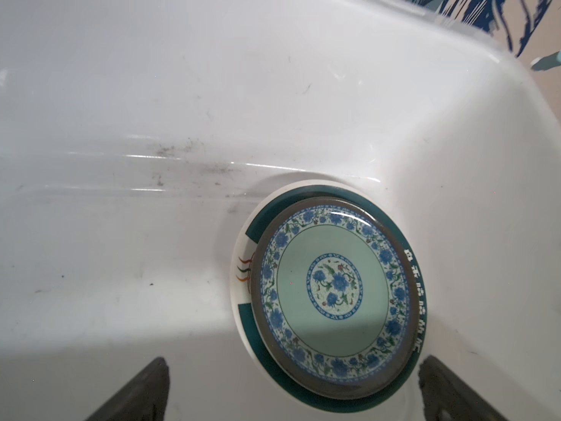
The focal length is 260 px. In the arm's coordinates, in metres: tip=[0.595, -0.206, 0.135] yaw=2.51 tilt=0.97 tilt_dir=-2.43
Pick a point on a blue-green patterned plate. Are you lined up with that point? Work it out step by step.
Blue-green patterned plate: at (336, 287)
Going straight down, the gripper lands at: (243, 365)
Gap right in the picture: about 0.076 m
Gap up in the picture: about 0.056 m
Picture right, in the arm's axes = (cos(yaw), sin(yaw)) = (cos(2.51), sin(2.51)) = (-0.807, 0.590)
Picture up, in the arm's axes = (-sin(yaw), cos(yaw)) = (-0.590, -0.807)
Move = gap right * picture right + gap up * picture up = 0.076 * (-0.807, 0.590) + 0.056 * (-0.590, -0.807) = (-0.094, 0.000) m
New position = tip + move = (0.595, -0.206) + (-0.094, 0.000) = (0.501, -0.206) m
Length of the move = sqrt((-0.094)^2 + 0.000^2) = 0.094 m
Lined up (within 0.02 m)? 0.094 >= 0.02, so no
